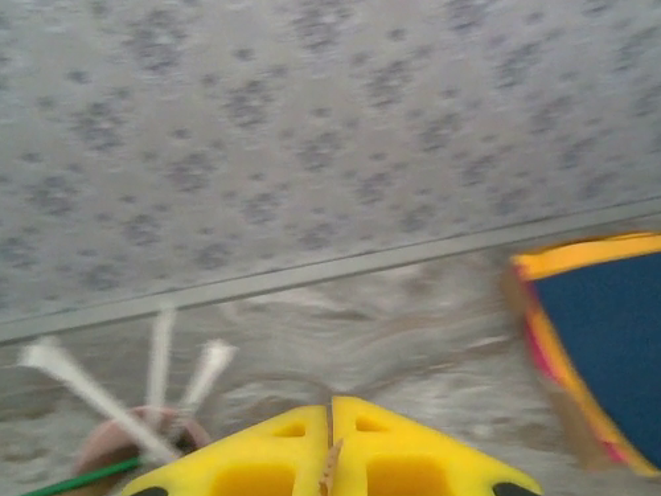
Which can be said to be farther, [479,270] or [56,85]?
[479,270]

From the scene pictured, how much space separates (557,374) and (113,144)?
438 millimetres

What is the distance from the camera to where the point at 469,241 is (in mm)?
630

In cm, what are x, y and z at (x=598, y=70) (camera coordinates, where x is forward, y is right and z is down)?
(47.7, 24.7, -16.4)

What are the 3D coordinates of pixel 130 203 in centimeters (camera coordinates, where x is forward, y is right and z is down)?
(46.1, -18.0, -4.1)

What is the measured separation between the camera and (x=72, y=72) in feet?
1.15

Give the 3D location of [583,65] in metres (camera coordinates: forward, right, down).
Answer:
(0.467, 0.229, -0.165)

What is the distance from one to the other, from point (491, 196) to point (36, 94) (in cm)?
46.1

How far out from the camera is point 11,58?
0.33 meters

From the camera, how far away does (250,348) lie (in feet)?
1.75

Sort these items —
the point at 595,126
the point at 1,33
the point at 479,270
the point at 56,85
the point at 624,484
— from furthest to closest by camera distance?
the point at 479,270 → the point at 595,126 → the point at 624,484 → the point at 56,85 → the point at 1,33

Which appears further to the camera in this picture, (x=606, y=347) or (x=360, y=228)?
(x=360, y=228)

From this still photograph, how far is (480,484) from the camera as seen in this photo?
0.210ft

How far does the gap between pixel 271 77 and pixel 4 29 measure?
179mm

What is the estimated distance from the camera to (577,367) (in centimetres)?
48.3

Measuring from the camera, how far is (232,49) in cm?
36.8

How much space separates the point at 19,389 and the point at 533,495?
56.0cm

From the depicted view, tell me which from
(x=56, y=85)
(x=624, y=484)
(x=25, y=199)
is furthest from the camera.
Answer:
(x=624, y=484)

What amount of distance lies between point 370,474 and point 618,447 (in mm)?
445

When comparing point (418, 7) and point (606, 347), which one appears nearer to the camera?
point (418, 7)

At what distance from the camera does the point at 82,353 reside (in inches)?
20.71

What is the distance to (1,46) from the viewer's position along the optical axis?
0.32 metres

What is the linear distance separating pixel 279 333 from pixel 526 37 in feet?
1.19
